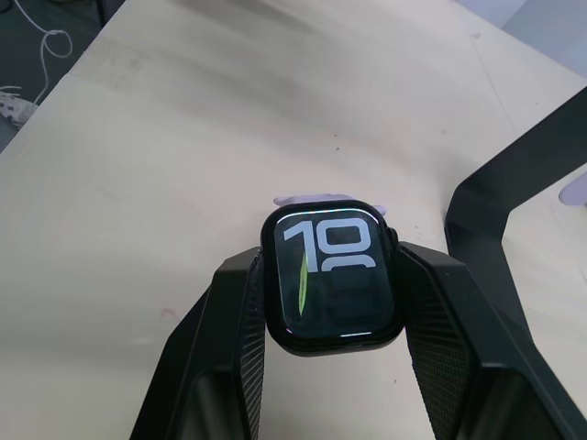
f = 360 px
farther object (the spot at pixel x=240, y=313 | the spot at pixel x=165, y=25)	the spot at pixel x=165, y=25
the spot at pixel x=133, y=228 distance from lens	157 millimeters
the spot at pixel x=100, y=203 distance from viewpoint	157 millimeters
